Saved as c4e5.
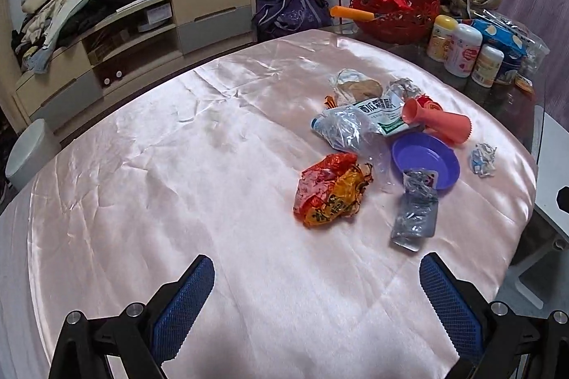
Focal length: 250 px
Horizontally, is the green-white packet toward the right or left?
right
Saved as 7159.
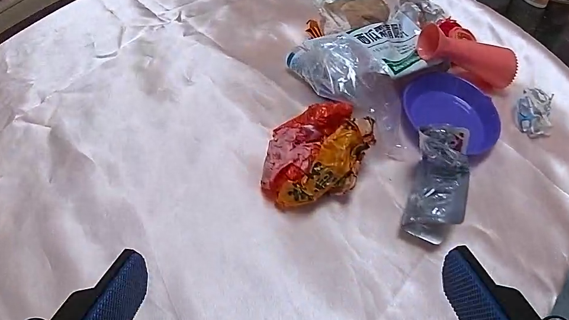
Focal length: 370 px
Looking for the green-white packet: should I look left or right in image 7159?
right
